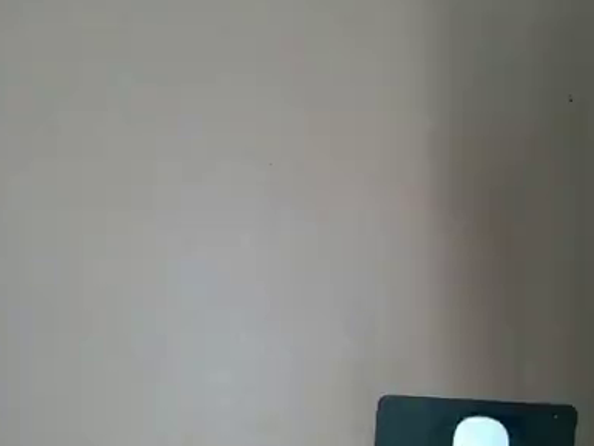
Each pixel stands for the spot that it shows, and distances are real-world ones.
point-to-point distance the spot at pixel (460, 125)–the spot at pixel (74, 335): 44 cm.
the spot at pixel (383, 158) z distance from camera: 59 cm.
measured depth of the spot at pixel (178, 440): 63 cm.
